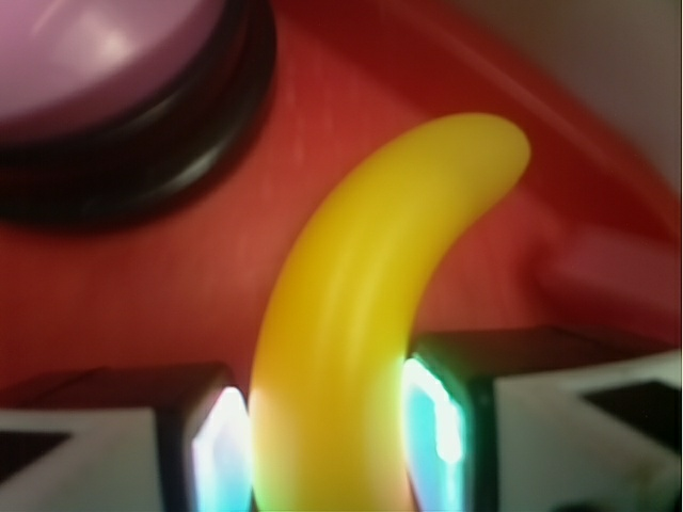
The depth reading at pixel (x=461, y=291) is 8 centimetres.
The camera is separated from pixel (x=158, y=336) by 8 centimetres.
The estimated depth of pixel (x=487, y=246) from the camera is 9 centimetres.
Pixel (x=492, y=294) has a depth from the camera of 8 centimetres.
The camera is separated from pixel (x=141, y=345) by 8 centimetres.
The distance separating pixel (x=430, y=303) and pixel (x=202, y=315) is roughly 5 centimetres.
